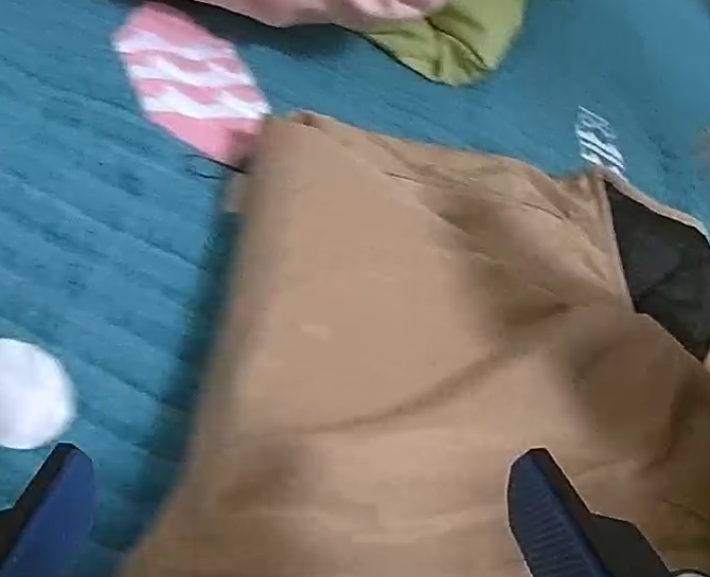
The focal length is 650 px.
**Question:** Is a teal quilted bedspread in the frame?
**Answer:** Yes

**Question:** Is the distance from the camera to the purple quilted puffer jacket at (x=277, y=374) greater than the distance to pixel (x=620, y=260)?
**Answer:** Not found

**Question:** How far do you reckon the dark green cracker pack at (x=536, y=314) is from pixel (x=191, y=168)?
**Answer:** Dark green cracker pack not found

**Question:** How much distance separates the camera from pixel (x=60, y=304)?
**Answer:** Around 0.213 m

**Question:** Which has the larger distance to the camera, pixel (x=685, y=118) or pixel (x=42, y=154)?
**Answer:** Pixel (x=685, y=118)

